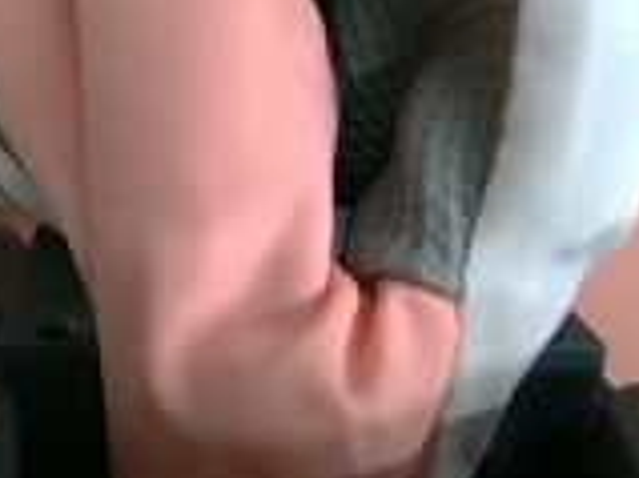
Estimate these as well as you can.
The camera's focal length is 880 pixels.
**dist the point at (166,42) to the pink glove near (215,234)? Answer in centimetres.**
1.5 centimeters.

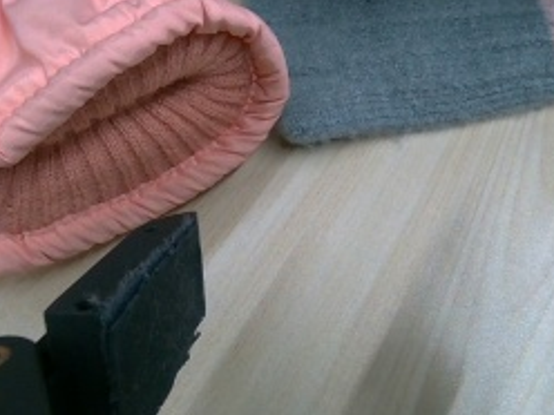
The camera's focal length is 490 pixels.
**dist the point at (177,342) to the grey palm near (405,45)?
A) 22.6 centimeters B) 6.4 centimeters C) 42.4 centimeters D) 12.0 centimeters**
D

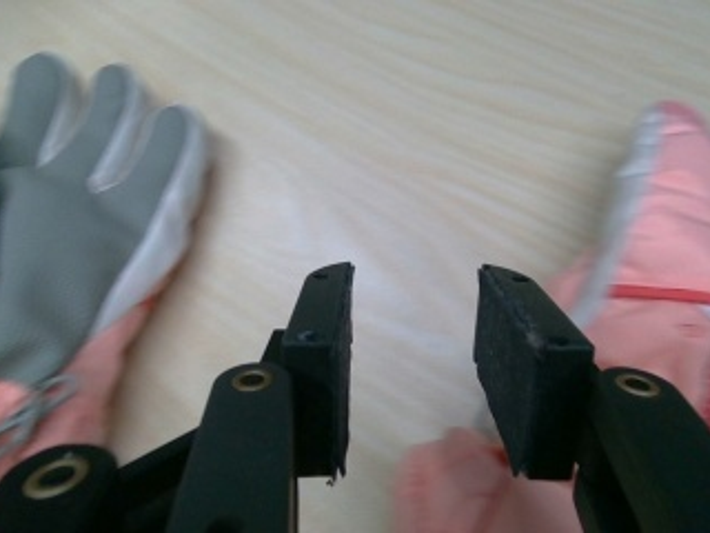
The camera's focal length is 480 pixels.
**dist the point at (542,332) to the grey-palmed glove near (41,243)?
A) 15.5 centimeters B) 45.5 centimeters C) 26.6 centimeters**
A

